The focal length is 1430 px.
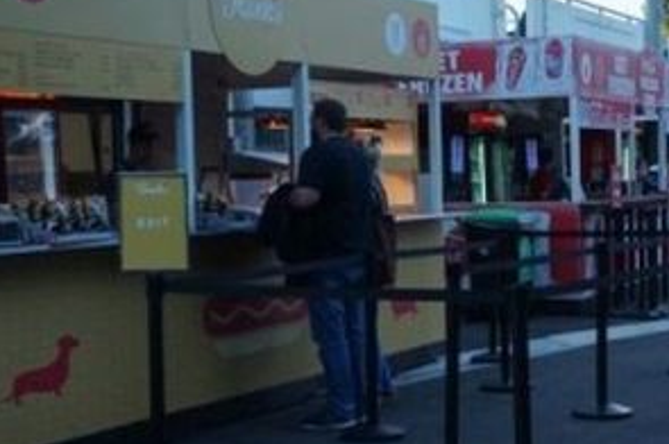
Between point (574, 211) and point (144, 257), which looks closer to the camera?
point (144, 257)

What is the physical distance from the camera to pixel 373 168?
370 inches

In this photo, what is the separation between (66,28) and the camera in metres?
8.11

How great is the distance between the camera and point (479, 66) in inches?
645

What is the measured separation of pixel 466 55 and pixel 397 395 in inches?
276

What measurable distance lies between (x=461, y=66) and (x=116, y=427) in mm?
8932

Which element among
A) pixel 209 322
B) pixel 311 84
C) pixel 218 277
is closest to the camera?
pixel 218 277

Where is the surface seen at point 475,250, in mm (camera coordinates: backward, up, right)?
(-12459, -248, 1229)

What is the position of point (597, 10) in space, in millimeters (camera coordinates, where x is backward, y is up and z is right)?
(-29543, 4455, 5514)

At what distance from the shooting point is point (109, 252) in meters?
8.53

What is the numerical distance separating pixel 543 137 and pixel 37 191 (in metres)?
11.4

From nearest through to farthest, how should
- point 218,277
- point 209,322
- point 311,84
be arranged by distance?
point 218,277
point 209,322
point 311,84

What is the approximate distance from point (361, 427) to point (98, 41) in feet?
9.23

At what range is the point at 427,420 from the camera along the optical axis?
9.33 meters

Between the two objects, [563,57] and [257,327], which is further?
[563,57]

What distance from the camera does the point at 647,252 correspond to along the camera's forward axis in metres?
16.3

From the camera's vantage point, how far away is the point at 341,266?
8756 millimetres

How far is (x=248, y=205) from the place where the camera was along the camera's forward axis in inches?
506

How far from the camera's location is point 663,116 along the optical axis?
19.5m

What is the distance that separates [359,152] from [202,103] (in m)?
4.10

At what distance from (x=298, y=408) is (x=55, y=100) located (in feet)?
12.9

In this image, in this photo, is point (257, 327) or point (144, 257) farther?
point (257, 327)

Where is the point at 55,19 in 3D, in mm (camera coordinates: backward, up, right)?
(-8011, 1117, -1521)
